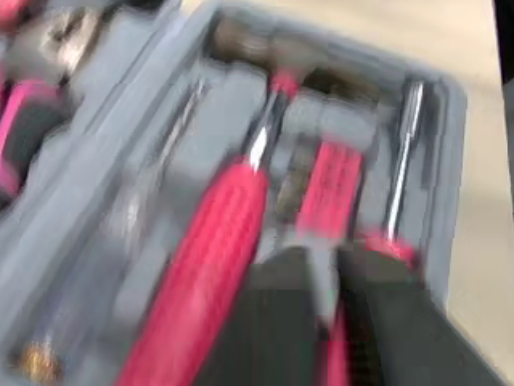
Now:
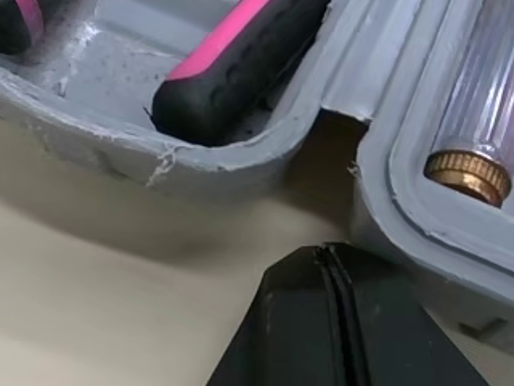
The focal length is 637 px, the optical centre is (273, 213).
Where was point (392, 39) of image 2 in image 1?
[3, 280]
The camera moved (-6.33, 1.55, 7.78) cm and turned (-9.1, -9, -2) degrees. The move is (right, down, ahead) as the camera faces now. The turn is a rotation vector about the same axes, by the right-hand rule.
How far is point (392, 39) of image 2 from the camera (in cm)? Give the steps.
Match in image 1: (3, 280)
Lens distortion: small
With the camera's turn undone = (3, 280) rotated by (9.1, 9, 2) degrees = (115, 170)
Parallax in x = 115 - 392 = -277 px
Pixels from centre = 115 - 273 = -158 px
Depth = (focal length * move right - pixels from centre * move ahead) / parallax = (637 * (-6.33) - (-158) * 7.78) / (-277) = (-4032.21 - (-1229.24)) / (-277) = -2802.97 / (-277) = 10.1 cm
